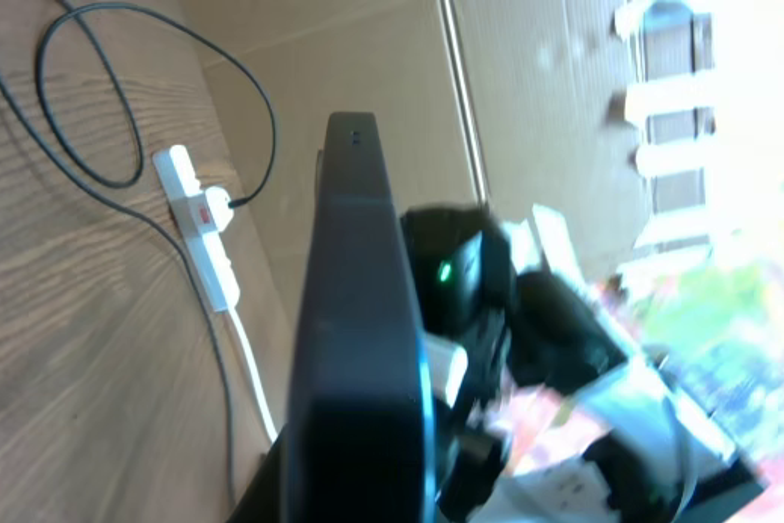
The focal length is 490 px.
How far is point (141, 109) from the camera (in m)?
0.565
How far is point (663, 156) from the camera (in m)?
0.888
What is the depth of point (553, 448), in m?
1.114
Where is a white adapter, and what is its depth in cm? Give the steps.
Pixel: (203, 212)
Endpoints: (177, 146), (238, 300)
Apparent size = √((238 − 177)² + (300 − 146)²) = 166 px
Real size ≈ 20.6 cm
Depth = focal length × real size ÷ apparent size = 490 × 20.6 ÷ 166 = 60.8 cm
